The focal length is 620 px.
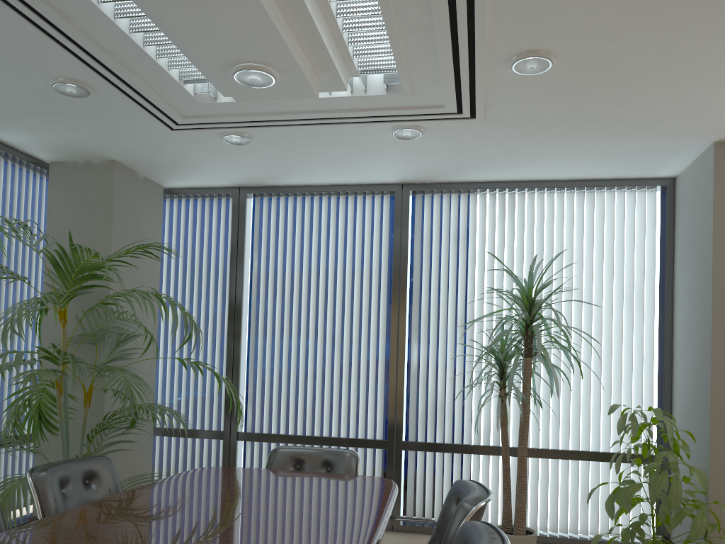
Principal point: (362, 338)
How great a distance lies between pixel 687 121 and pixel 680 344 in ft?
5.72

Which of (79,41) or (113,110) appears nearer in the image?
(79,41)

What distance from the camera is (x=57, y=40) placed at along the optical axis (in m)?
3.14

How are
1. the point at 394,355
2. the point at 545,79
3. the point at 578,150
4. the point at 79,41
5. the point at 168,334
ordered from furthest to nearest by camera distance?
the point at 168,334 → the point at 394,355 → the point at 578,150 → the point at 545,79 → the point at 79,41

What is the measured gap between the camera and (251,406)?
5.77 m

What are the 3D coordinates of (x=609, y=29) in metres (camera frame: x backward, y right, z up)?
(-2.89, 1.14, 1.43)

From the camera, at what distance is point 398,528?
539 cm

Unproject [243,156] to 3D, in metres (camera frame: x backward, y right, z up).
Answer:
(-4.89, -0.93, 1.43)

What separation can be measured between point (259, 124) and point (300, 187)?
151 centimetres

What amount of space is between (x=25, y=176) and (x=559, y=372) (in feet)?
15.2

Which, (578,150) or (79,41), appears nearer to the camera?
(79,41)

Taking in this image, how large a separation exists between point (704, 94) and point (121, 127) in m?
3.71

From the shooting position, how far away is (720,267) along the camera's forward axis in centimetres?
422

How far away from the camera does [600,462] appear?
5261mm

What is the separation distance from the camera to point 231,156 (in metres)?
4.92

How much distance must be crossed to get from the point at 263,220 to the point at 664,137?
134 inches

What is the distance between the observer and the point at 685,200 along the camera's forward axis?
4820mm

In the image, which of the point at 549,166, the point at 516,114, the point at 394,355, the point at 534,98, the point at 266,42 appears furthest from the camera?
the point at 394,355

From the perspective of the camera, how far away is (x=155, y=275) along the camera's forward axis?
5.75 meters

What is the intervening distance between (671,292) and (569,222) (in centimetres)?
100

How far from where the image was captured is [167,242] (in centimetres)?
599

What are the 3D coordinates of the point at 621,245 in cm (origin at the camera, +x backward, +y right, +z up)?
(-524, 218, 78)

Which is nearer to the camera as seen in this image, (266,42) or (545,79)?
(266,42)
